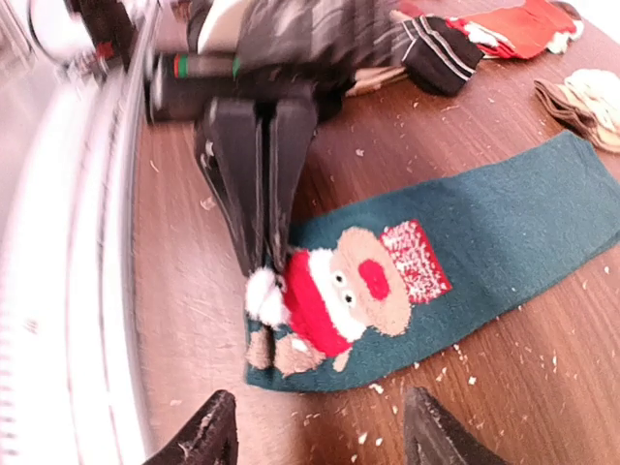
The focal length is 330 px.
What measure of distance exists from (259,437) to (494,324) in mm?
127

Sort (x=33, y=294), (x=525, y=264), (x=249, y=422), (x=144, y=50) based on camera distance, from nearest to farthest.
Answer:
(x=249, y=422) < (x=525, y=264) < (x=33, y=294) < (x=144, y=50)

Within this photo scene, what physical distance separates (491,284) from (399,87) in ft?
0.570

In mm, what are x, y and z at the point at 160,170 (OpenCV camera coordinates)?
(-114, -45, 223)

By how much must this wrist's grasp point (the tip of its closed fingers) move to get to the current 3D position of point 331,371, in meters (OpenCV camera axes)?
(0.006, 0.007, 0.043)

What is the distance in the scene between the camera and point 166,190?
0.694 ft

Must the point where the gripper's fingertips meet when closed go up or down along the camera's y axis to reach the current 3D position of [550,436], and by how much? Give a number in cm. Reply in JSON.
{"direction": "down", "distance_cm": 4.6}

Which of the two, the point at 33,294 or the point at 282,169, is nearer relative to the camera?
the point at 282,169

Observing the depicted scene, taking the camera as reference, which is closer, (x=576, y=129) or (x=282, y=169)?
(x=282, y=169)

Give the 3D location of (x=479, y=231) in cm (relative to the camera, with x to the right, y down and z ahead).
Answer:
(9.0, 0.0, 16.6)

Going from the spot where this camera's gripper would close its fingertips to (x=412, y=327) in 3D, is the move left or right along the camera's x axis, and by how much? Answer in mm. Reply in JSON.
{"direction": "right", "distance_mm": 43}

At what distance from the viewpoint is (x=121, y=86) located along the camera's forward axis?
0.995 ft

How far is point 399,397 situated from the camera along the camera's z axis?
13.3 cm

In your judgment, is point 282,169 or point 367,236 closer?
point 282,169

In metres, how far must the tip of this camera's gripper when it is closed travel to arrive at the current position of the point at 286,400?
0.054

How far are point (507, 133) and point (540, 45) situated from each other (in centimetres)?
17.1

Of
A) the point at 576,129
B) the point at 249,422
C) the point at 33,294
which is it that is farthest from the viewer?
the point at 576,129

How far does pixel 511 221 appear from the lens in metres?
0.168

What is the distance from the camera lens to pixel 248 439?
12.9 centimetres

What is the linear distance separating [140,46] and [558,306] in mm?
518

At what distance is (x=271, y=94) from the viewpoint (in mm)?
134

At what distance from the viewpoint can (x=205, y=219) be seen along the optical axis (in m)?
0.195

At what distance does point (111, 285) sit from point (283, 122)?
0.473ft

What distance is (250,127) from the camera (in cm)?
13.1

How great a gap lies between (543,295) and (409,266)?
0.082 metres

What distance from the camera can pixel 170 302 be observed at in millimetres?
168

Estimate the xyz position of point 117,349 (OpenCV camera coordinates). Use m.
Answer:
(-0.111, 0.067, 0.155)
